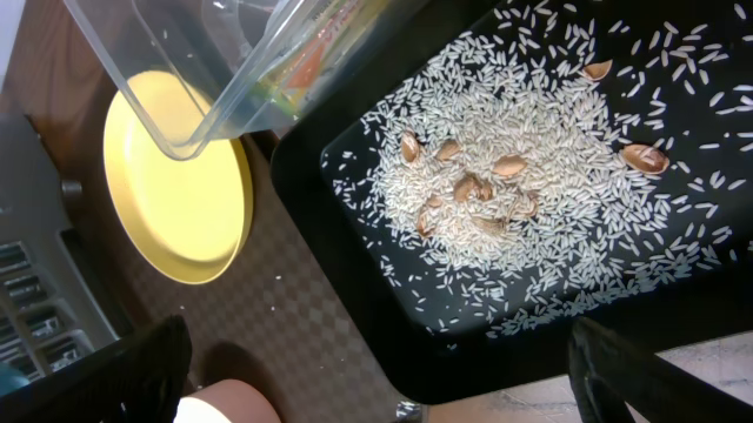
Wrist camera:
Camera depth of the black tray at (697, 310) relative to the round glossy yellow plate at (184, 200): closer.
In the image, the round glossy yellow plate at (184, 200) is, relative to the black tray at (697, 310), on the left.
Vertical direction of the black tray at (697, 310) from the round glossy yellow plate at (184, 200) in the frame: down
